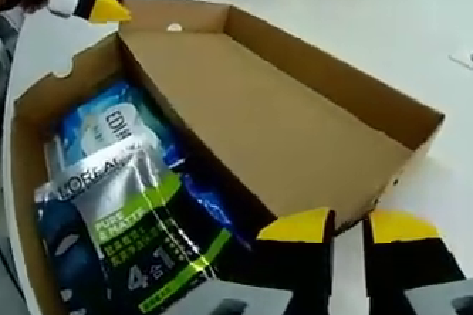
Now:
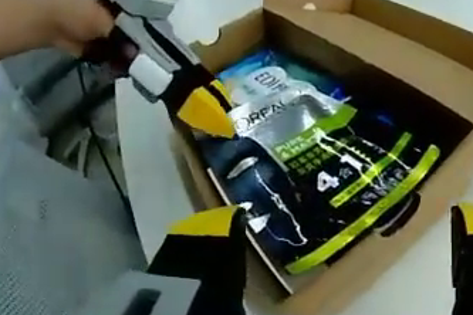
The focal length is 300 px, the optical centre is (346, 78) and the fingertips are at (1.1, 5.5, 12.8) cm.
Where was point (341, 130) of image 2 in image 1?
[160, 210]
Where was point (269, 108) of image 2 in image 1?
[102, 166]
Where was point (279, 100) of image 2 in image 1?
[114, 155]
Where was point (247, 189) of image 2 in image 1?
[70, 273]
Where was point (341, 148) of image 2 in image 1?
[157, 236]
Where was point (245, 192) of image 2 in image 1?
[68, 276]
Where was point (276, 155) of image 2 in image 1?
[94, 235]
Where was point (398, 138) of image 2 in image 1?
[215, 235]
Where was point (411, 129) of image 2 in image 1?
[231, 225]
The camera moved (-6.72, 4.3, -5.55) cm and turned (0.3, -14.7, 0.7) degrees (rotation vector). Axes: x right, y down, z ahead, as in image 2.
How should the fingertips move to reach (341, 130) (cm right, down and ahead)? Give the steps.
Same point in image 1: (160, 210)
Lens distortion: too large to triangulate
Estimated depth ≈ 22.1 cm
Right of the camera = (x - centre x) × depth / focal length = (341 - 346) × 22.1 / 300 = -0.4 cm
Down from the camera = (y - centre y) × depth / focal length = (130 - 78) × 22.1 / 300 = 3.8 cm
From the fingertips = (right, down, depth) - fingertips = (-0.4, 3.8, 22.1) - (1.1, 5.5, 12.8) = (-1.5, -1.7, 9.3) cm
Between the fingers? no
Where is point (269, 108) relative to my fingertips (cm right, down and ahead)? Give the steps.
Same point in image 1: (102, 166)
Lens distortion: too large to triangulate
Estimated depth ≈ 25.5 cm
Right of the camera ≈ -6.8 cm
Down from the camera ≈ 2.6 cm
From the fingertips = (right, down, depth) - fingertips = (-6.8, 2.6, 25.5) - (1.1, 5.5, 12.8) = (-7.9, -2.9, 12.7) cm
Between the fingers? no
